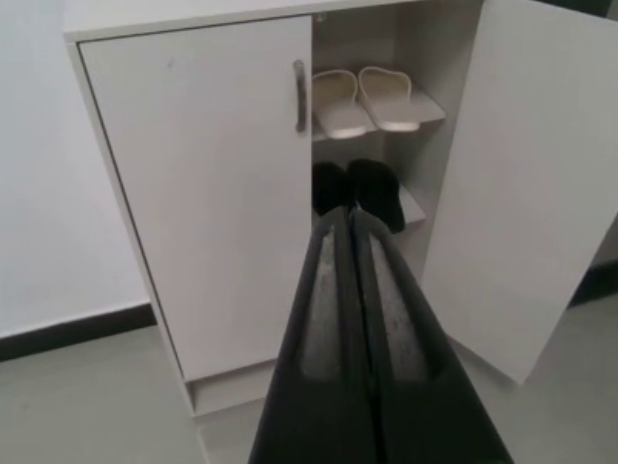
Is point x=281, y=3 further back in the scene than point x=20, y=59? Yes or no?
No
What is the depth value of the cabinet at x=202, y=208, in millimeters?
Roughly 747 millimetres
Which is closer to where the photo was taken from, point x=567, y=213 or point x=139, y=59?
Point x=139, y=59
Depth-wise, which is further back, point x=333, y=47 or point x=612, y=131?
Point x=333, y=47
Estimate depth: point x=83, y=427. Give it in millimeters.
Roughly 1105 millimetres
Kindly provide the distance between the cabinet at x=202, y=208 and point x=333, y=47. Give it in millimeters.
Roughly 456 millimetres
